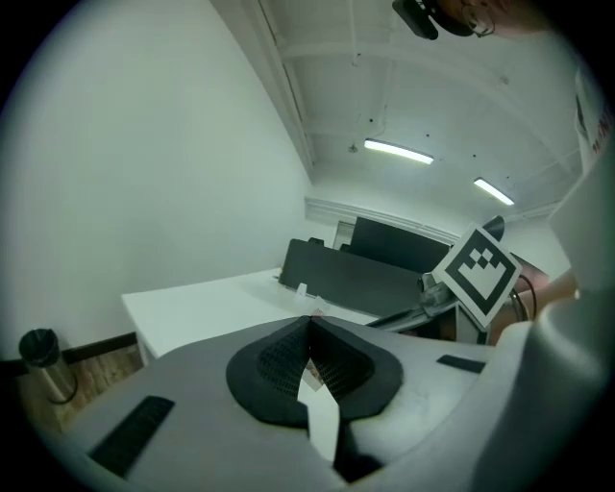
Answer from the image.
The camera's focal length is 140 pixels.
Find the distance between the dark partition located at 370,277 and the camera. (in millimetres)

about 610 millimetres

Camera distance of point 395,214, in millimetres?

about 2878 millimetres

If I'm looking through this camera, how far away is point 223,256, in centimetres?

about 136.4 centimetres

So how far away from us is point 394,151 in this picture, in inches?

about 77.0 inches

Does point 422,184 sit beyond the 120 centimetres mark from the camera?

yes

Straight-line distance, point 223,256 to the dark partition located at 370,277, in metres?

about 1.379 metres

